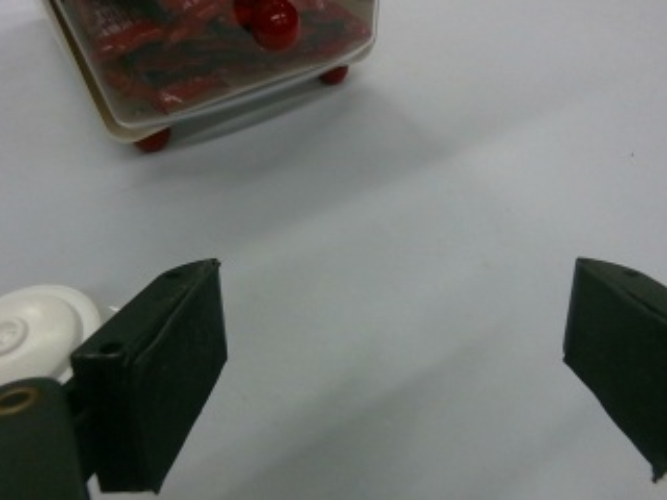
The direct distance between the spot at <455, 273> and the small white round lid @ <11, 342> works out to 131mm.
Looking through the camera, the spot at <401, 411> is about 133mm away.
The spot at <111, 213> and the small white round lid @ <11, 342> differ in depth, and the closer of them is the small white round lid @ <11, 342>.
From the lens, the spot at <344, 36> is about 192mm away.
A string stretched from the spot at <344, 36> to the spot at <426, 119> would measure 53mm.
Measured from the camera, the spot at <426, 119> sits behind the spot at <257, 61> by 34mm.
